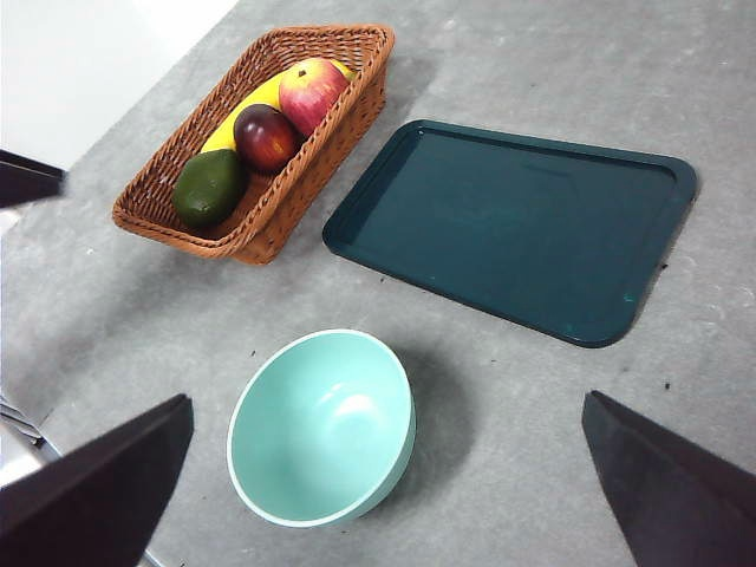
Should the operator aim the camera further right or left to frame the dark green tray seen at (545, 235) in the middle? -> right
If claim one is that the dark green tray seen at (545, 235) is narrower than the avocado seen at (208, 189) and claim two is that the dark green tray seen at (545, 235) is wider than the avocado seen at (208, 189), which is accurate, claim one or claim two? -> claim two
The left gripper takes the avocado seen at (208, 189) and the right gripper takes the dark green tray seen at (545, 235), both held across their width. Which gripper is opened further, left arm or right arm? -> right arm
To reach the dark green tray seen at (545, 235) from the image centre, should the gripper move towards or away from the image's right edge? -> towards
